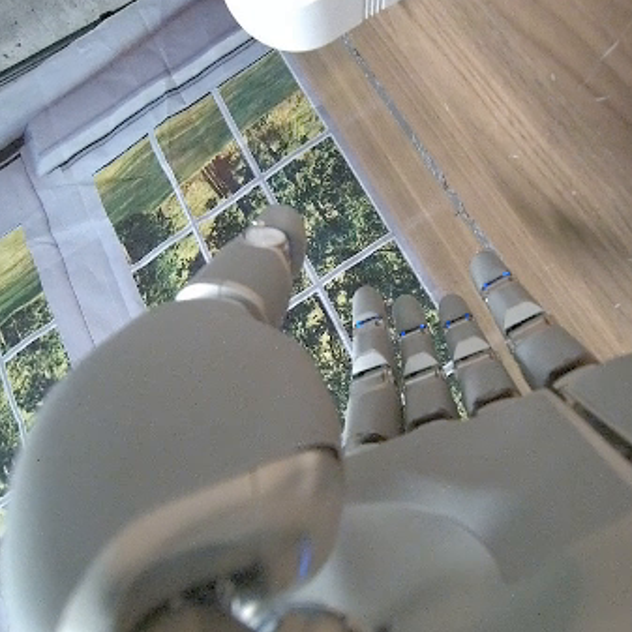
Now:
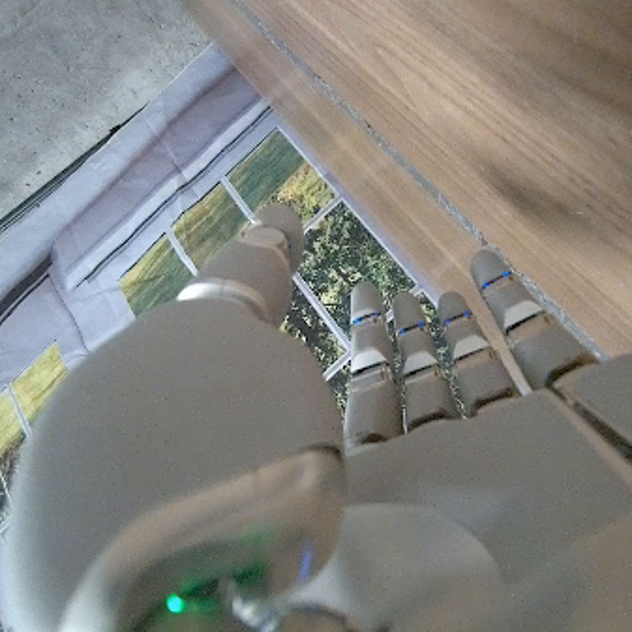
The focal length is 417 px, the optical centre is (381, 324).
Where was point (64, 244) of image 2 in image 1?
[40, 127]
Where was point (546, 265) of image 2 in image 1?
[492, 212]
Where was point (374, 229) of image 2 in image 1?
[357, 170]
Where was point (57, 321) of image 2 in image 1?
[24, 204]
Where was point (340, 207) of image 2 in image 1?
[327, 142]
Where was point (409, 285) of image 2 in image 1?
[383, 232]
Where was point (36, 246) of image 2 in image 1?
[9, 123]
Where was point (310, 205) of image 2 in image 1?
[298, 134]
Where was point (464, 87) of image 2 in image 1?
[436, 20]
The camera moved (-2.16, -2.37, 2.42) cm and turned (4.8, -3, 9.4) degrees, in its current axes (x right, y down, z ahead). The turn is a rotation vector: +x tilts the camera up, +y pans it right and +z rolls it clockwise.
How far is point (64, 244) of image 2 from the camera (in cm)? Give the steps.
Match in image 1: (40, 127)
Lens distortion: small, but non-square pixels can throw off triangulation
Depth: about 80.7 cm
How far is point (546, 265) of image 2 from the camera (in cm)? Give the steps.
Match in image 1: (492, 212)
Lens distortion: small, but non-square pixels can throw off triangulation
Depth: about 24.8 cm
